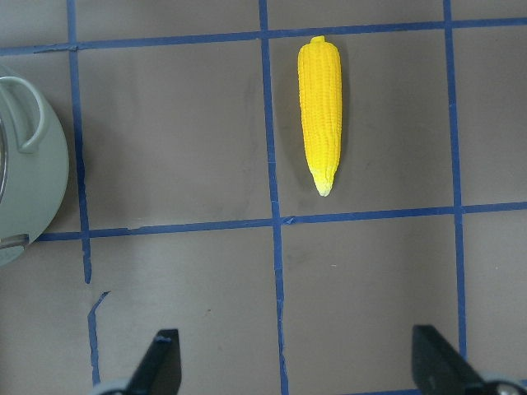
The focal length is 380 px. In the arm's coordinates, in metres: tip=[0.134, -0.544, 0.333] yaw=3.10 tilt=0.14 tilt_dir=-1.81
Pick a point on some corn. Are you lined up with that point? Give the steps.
Corn: at (319, 59)
Where the gripper would land: (270, 251)
Offset right in the picture ≈ 0.059 m
Offset up in the picture ≈ 0.227 m
Picture right, in the arm's axes = (cos(yaw), sin(yaw)) = (cos(3.10), sin(3.10)) = (-0.999, 0.042)
Picture up, in the arm's axes = (-sin(yaw), cos(yaw)) = (-0.042, -0.999)
Move = offset right * picture right + offset up * picture up = 0.059 * (-0.999, 0.042) + 0.227 * (-0.042, -0.999) = (-0.068, -0.224) m
Target = tip + move = (0.134, -0.544) + (-0.068, -0.224) = (0.066, -0.768) m
Length of the move = sqrt((-0.068)^2 + (-0.224)^2) = 0.234 m
Lined up (within 0.02 m)? 0.234 >= 0.02, so no
